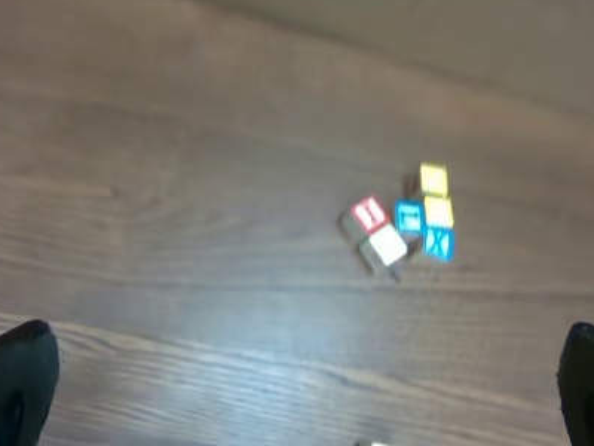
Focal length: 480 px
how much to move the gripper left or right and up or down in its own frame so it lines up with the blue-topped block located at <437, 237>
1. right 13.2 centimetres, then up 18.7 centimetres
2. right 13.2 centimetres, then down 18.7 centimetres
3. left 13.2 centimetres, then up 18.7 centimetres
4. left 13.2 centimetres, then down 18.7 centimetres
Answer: 2
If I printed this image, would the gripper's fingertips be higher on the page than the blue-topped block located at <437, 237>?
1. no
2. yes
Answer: 1
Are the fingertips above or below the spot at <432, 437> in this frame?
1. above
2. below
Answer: 1
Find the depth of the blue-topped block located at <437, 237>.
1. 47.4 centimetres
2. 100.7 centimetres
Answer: 1
